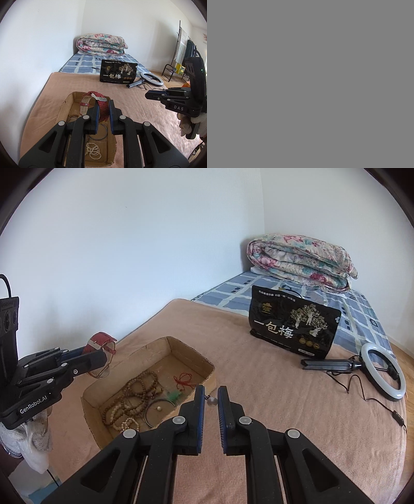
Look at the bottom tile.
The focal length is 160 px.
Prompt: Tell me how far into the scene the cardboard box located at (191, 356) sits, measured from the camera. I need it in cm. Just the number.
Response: 34.5

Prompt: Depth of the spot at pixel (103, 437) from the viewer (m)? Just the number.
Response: 0.211

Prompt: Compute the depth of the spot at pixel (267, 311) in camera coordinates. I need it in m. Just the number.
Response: 0.381

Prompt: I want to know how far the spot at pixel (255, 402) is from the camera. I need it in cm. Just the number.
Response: 29.3

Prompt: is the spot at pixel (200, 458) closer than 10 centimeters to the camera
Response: No

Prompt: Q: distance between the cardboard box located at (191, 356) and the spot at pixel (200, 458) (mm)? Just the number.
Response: 208

